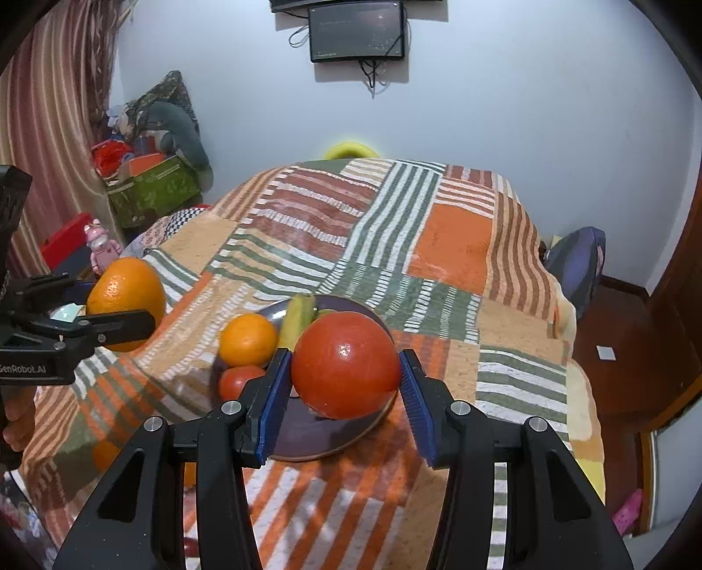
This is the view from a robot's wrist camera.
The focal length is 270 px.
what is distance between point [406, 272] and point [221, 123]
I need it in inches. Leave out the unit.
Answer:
55.3
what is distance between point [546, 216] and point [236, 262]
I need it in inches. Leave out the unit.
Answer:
54.1
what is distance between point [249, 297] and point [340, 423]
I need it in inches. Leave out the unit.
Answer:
8.7
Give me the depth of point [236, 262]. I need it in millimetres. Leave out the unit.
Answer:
397
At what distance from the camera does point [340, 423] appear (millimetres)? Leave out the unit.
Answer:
213
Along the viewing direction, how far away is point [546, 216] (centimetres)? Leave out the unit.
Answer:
103.7
